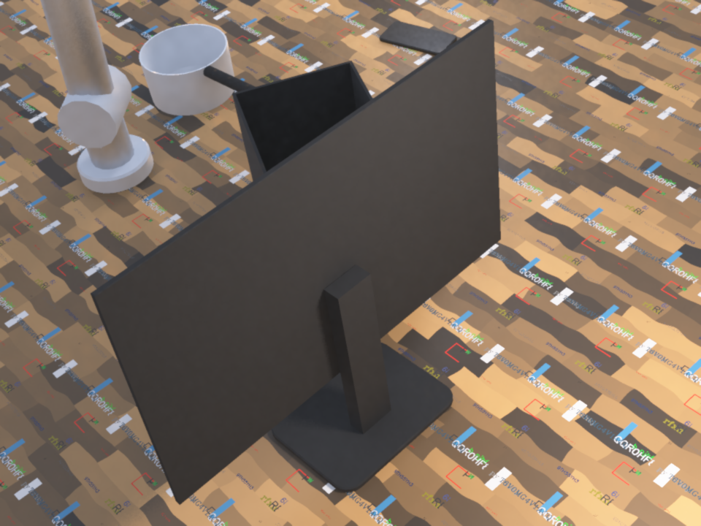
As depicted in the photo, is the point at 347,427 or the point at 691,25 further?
the point at 691,25

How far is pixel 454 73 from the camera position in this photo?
132.6 centimetres

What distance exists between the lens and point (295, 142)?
1.849 m

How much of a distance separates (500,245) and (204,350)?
0.670 m

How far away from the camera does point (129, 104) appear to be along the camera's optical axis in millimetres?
2151

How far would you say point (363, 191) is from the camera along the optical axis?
1.305 metres

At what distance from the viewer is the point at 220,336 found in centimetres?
124.0

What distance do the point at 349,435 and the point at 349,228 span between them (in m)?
0.338

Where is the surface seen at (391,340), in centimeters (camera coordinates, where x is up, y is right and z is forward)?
(-11.5, 6.0, 163.8)

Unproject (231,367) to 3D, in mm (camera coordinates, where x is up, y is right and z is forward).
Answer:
(-121, -137, 1280)

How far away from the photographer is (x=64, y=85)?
2.226 m

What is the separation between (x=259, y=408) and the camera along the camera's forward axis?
135.7 cm

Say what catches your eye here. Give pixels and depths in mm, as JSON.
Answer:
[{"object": "pot", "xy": [188, 57], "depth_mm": 2201}, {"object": "monitor", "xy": [316, 286], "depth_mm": 1325}]

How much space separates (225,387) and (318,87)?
0.667 meters

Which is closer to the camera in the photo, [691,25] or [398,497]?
[398,497]

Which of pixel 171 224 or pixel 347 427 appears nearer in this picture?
pixel 347 427

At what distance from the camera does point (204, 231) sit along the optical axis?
45.02 inches

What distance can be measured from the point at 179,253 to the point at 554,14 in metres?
1.305
